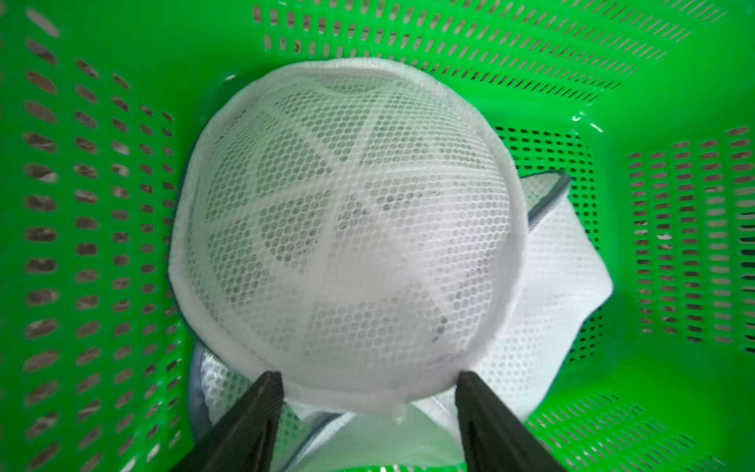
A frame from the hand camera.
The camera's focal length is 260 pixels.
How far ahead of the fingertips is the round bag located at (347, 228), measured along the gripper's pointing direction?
2.2 cm
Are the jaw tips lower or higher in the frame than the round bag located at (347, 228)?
lower
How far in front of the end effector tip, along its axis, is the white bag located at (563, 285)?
4.0 cm
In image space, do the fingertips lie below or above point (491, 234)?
below
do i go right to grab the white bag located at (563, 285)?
yes
